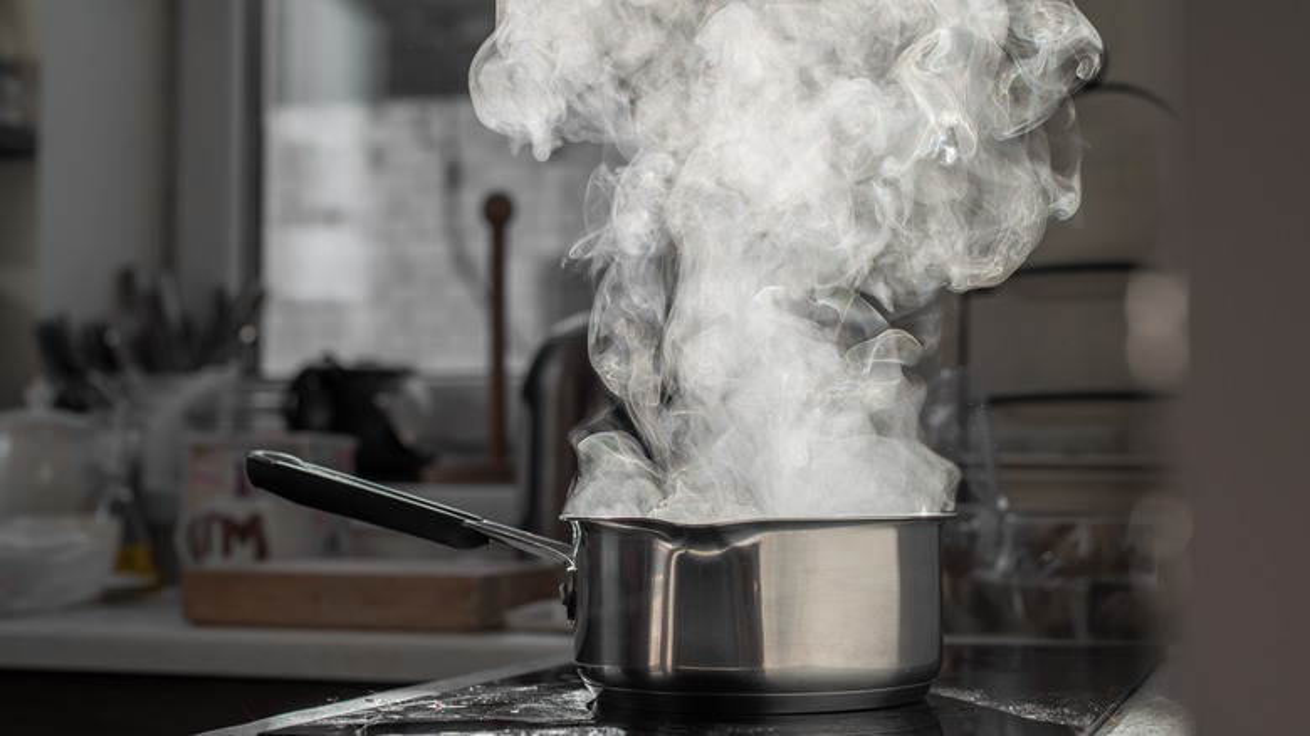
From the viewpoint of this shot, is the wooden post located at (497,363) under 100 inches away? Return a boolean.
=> true
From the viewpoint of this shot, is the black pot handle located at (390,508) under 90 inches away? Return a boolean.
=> true
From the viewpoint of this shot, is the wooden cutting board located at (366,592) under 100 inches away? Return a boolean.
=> true
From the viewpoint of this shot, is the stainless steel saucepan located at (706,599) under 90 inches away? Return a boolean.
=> true
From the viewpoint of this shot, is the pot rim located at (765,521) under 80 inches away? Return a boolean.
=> true
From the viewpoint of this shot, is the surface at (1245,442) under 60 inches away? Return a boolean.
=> true
